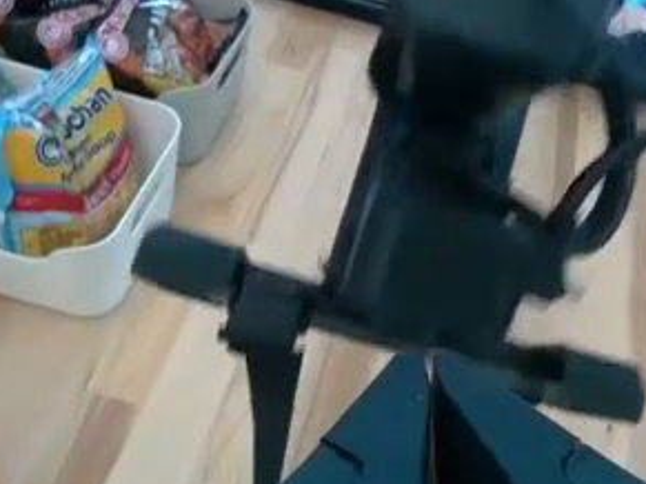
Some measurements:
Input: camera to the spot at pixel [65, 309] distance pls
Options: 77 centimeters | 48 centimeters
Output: 48 centimeters
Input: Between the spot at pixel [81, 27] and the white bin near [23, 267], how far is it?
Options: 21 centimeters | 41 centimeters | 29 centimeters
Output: 21 centimeters
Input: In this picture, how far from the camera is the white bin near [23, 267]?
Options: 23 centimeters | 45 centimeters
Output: 45 centimeters
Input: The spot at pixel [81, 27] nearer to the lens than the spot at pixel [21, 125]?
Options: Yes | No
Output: No
